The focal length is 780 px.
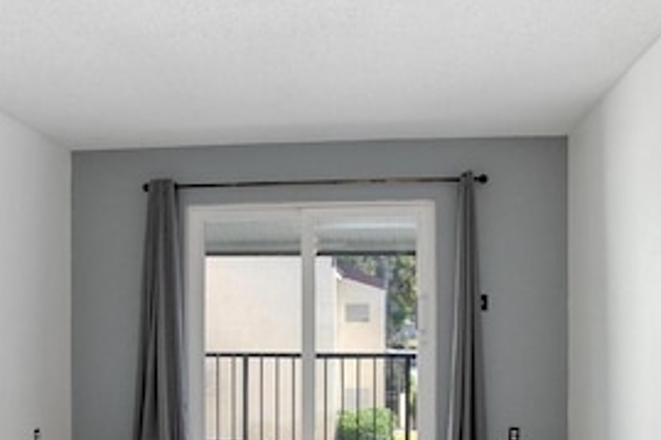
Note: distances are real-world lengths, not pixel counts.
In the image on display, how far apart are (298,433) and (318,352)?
2.45 feet

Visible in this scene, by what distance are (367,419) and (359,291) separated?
938mm

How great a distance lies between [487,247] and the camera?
5509mm

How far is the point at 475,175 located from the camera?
5555 millimetres

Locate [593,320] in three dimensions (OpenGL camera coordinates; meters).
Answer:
(1.57, -0.62, -4.72)

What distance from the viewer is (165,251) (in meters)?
5.53

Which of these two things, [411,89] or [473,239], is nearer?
[411,89]

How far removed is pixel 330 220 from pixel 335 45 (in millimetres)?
2091

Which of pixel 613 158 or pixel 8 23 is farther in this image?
pixel 613 158

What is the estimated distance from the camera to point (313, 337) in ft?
18.4

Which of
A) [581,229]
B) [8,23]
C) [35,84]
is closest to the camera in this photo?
[8,23]

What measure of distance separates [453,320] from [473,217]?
0.72 meters

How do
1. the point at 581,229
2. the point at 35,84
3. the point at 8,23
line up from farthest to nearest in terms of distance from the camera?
1. the point at 581,229
2. the point at 35,84
3. the point at 8,23

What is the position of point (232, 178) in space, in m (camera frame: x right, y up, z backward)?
(-0.71, 0.28, -5.71)

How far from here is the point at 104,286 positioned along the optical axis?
224 inches

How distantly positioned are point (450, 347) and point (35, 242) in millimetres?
2917

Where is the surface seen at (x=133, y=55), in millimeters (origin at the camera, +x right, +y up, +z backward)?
(-944, 768, -3867)

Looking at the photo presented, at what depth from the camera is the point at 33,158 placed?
5242 millimetres

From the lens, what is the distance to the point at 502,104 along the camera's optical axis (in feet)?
15.7

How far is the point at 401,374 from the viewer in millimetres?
5603

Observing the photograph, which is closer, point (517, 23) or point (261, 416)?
point (517, 23)

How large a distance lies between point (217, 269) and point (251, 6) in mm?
2817

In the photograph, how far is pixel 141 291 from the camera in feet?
18.3
